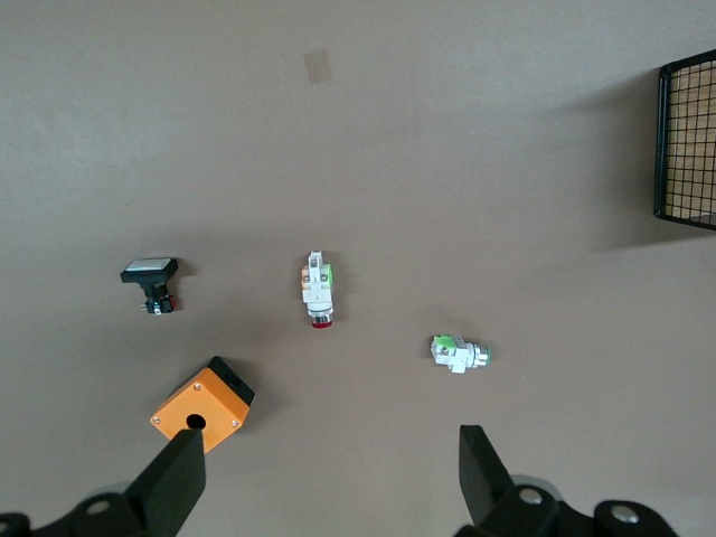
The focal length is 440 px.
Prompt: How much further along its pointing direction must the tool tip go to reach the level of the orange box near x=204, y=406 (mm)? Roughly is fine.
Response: 294 mm.

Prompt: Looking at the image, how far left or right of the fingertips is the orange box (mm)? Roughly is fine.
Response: 160 mm to the left.

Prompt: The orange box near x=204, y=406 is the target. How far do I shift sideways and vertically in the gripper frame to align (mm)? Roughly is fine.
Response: 160 mm to the left / 108 mm down.

